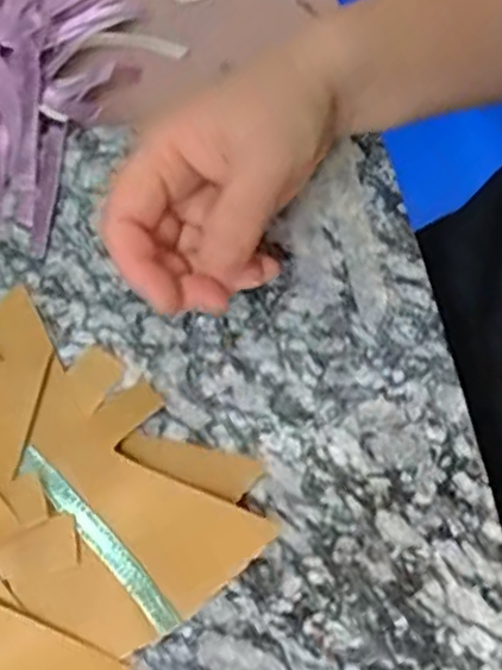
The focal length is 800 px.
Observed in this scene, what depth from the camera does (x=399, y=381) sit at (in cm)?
34.7

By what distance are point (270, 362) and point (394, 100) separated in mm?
141

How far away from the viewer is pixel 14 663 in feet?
0.977

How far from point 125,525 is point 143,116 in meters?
0.213

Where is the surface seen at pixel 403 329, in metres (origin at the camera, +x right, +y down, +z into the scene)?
(0.069, -0.003, 0.356)

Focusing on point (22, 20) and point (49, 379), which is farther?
point (22, 20)

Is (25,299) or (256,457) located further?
(25,299)

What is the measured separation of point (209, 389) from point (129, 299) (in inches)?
2.32

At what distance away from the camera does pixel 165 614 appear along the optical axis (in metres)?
0.302

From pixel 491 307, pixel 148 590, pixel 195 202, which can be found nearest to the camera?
pixel 148 590

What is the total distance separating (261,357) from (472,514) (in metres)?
0.111

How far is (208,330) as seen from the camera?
36.0 centimetres

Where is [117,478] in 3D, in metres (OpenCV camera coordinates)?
(-0.054, 0.058, 0.326)

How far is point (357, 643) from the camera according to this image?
30.3cm

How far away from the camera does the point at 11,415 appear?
345 millimetres

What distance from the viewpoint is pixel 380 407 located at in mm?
341

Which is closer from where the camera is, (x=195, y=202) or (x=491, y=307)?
(x=195, y=202)

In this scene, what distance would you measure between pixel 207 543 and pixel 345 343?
10.7cm

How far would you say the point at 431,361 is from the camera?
0.349 metres

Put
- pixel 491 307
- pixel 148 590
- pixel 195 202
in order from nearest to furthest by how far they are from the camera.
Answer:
pixel 148 590 → pixel 195 202 → pixel 491 307

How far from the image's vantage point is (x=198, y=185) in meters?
0.338

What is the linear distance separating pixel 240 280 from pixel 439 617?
0.504 feet

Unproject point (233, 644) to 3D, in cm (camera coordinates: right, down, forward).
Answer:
(-0.6, 11.8, 30.5)
